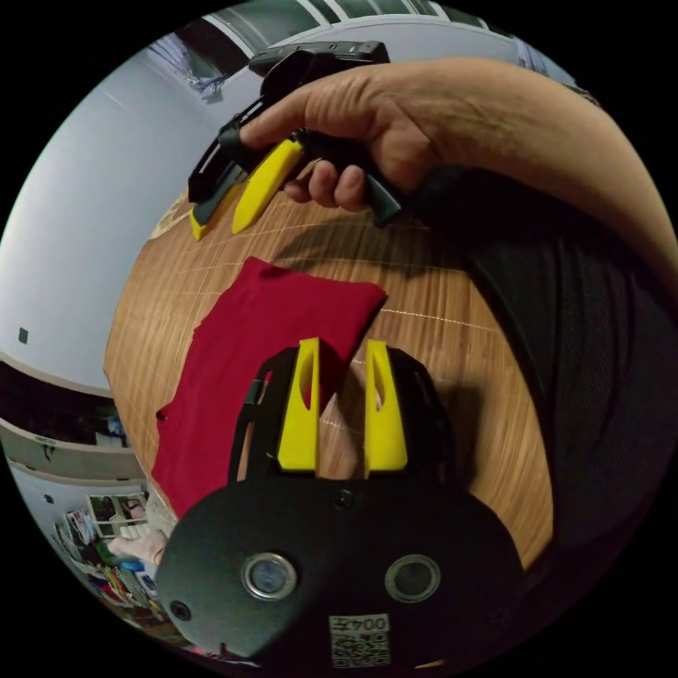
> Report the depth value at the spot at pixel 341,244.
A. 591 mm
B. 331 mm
B
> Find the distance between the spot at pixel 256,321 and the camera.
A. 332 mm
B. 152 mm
A
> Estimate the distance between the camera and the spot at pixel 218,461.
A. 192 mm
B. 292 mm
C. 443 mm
B
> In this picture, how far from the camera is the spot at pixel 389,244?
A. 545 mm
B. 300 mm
B
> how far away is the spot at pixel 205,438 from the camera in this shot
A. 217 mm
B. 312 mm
B
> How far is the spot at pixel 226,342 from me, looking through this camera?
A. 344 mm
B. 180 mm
A
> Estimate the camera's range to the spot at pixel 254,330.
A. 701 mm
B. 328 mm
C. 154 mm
B
